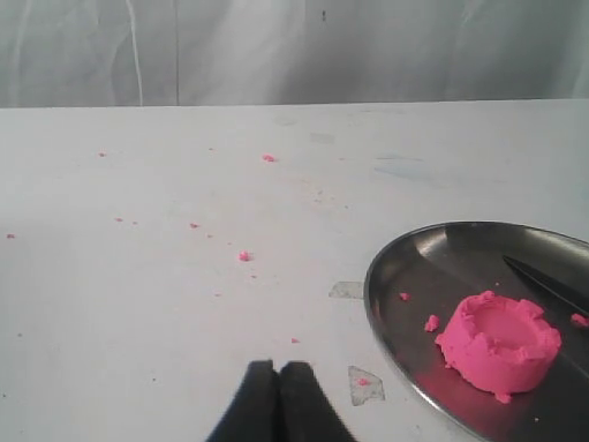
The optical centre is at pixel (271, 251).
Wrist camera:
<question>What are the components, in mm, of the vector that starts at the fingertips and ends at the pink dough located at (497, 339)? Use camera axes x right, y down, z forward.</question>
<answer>(138, 23, 234)</answer>
